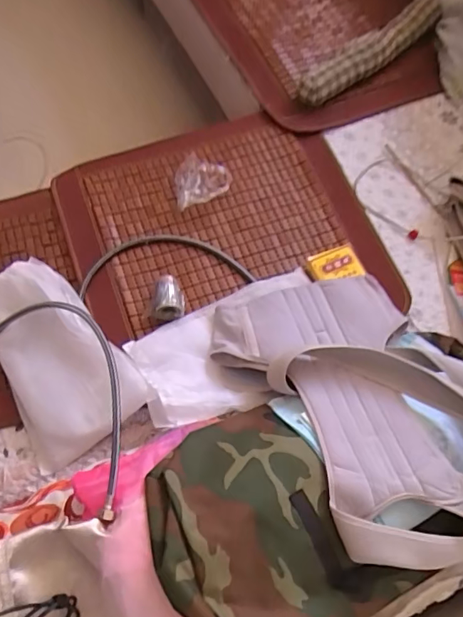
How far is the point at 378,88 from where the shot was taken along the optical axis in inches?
46.14

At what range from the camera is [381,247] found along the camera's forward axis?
39.34 inches

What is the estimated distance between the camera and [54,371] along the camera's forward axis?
820mm

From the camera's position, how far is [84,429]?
0.772m

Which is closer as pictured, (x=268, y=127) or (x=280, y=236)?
(x=280, y=236)

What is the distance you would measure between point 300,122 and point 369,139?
6.22 inches

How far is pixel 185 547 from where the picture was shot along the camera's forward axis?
0.563 m

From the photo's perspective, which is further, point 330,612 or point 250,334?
point 250,334

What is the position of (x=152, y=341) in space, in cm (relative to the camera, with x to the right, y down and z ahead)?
(-13.7, 5.8, 84.7)

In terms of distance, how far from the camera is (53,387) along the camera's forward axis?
0.815m

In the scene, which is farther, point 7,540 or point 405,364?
point 405,364

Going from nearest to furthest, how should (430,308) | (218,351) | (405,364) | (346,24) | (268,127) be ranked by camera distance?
(405,364) < (218,351) < (430,308) < (268,127) < (346,24)

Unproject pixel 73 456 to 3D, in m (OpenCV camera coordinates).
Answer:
(-0.253, 0.238, 0.763)

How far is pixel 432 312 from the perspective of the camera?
92.4cm

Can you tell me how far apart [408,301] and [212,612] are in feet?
2.135

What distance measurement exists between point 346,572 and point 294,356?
31.7 centimetres

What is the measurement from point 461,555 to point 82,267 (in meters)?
0.785

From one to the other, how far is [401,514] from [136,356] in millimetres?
473

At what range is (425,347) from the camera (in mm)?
833

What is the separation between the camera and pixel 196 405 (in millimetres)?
764

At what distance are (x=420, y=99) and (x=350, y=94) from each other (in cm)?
17.6

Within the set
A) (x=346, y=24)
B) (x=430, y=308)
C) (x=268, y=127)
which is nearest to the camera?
(x=430, y=308)

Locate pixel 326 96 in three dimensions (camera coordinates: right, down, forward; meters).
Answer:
(0.211, -0.466, 1.140)
